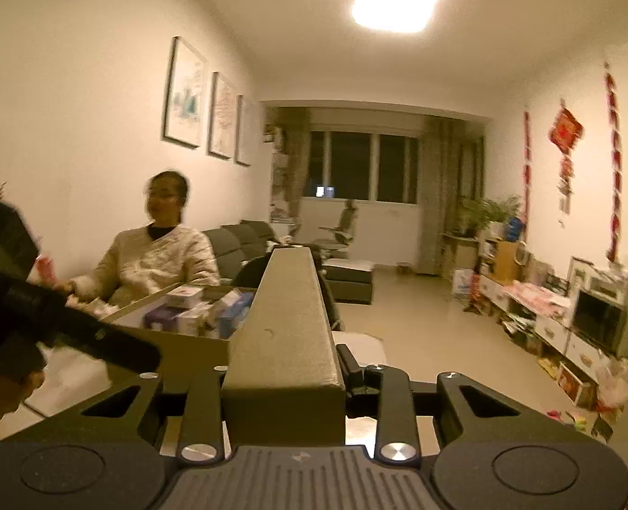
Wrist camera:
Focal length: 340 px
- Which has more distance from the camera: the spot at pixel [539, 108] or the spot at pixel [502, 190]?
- the spot at pixel [502, 190]
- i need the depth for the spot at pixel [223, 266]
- 7.4ft
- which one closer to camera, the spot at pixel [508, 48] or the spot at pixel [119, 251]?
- the spot at pixel [119, 251]
